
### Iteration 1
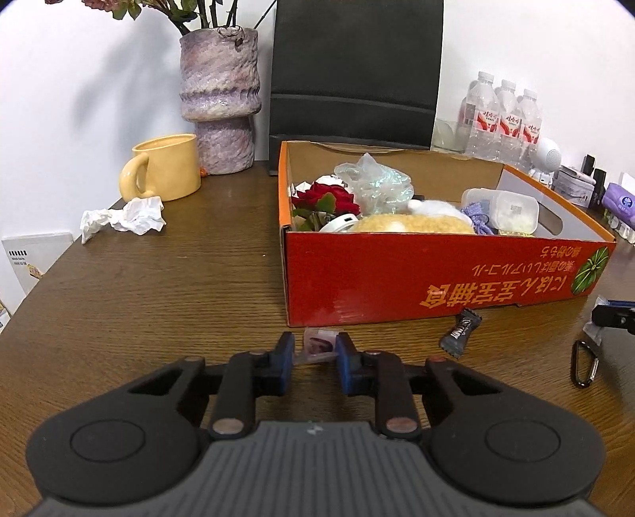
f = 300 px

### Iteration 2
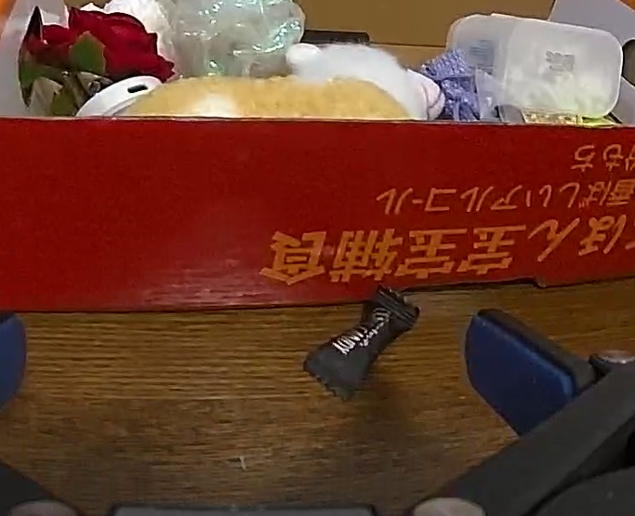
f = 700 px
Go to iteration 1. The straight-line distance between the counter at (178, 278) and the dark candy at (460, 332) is 0.217 m.
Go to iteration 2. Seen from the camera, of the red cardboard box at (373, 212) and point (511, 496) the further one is the red cardboard box at (373, 212).
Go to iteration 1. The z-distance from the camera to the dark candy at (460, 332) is 0.178 m.
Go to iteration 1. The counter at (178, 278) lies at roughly 0.226 m from the camera.
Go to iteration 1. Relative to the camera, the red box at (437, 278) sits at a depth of 0.171 m.
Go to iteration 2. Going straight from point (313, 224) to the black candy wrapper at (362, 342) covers 0.038 m.
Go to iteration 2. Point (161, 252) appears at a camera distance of 0.193 m.
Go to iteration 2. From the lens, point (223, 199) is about 0.183 m away.
